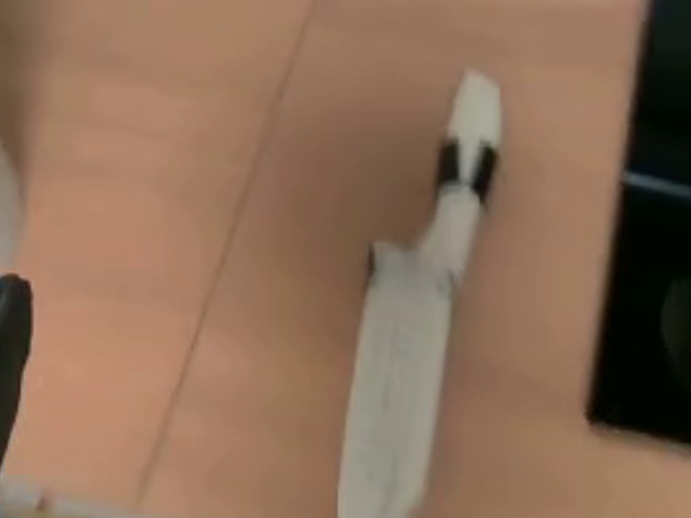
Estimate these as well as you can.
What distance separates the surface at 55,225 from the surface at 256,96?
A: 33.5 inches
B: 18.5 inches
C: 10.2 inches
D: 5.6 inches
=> D
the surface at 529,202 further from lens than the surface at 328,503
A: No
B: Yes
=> B
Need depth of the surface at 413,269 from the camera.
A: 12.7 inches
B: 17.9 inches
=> B
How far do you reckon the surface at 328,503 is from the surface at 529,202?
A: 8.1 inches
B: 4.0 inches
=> A
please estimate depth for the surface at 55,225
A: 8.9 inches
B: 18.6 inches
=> B
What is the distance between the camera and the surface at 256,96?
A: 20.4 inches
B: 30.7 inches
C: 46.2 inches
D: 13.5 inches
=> A
